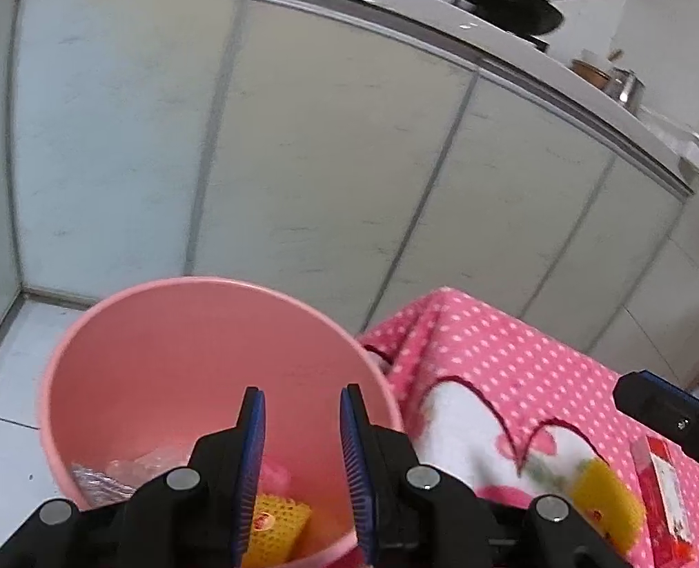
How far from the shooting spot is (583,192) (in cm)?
82.3

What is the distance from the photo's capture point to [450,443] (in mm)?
268

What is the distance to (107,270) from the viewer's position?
75.4 centimetres

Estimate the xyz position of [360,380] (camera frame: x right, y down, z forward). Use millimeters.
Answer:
(9, 70, 303)

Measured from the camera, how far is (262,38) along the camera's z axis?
56.1cm

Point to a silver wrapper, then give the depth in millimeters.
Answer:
(99, 480), 206 millimeters

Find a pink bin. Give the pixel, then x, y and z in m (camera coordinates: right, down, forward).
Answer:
(171,349), at (-0.140, 0.052, 0.313)

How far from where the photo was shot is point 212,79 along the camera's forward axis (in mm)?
585

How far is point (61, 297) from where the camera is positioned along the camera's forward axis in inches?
30.30

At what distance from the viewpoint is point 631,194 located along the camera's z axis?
0.846 metres

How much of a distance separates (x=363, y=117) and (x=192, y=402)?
52.4 cm

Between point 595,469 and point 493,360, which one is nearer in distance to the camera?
point 595,469

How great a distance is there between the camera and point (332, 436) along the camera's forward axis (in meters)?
0.324

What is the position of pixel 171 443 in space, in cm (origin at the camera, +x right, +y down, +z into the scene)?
(-16.9, 15.4, 36.3)

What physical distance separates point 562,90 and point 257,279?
0.706 metres

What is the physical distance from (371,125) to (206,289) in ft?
1.570

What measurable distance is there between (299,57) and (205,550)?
66.3 centimetres

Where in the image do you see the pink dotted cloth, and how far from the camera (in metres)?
(502,363), 0.366 metres

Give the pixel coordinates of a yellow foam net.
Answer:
(274,532)

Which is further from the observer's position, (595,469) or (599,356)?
(599,356)

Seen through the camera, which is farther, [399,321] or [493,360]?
[399,321]
